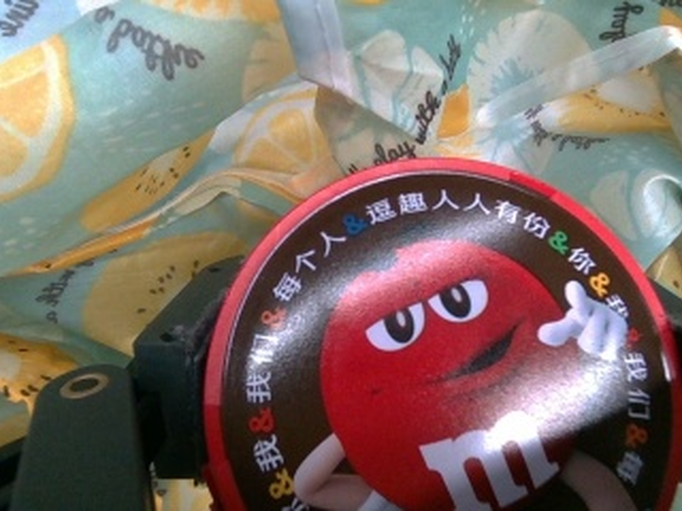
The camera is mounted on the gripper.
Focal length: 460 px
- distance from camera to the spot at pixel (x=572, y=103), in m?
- About 0.13 meters.
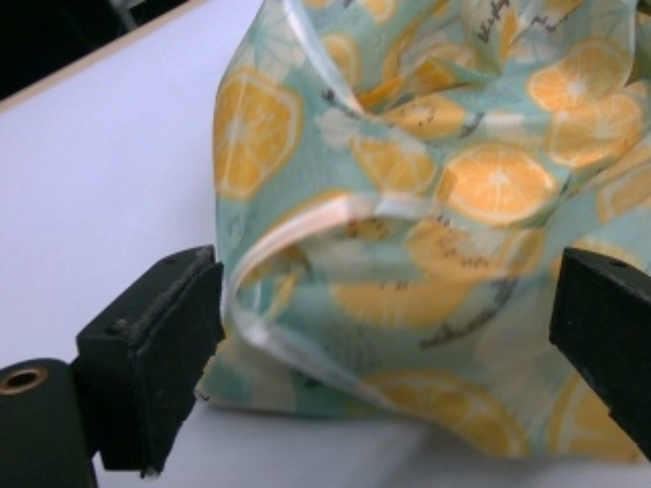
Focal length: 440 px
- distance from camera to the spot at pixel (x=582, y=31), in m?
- About 0.23 meters.
